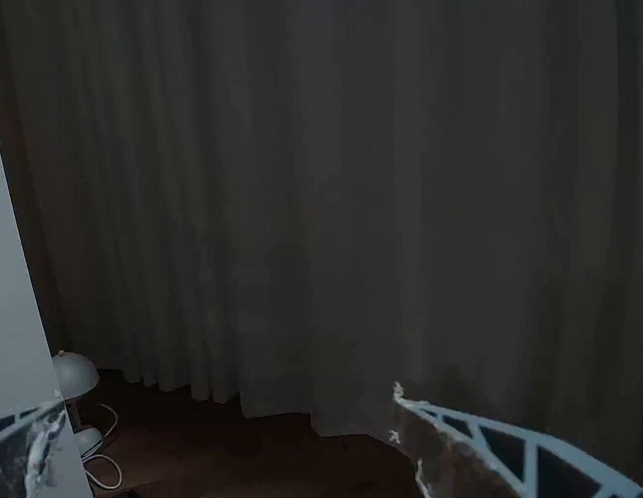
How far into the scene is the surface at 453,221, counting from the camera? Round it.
Approximately 113 centimetres.
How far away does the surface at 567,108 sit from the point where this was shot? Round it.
99 centimetres from the camera.
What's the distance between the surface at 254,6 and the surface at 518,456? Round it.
Just about 123 centimetres.
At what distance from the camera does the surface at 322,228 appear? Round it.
Maybe 121 centimetres.
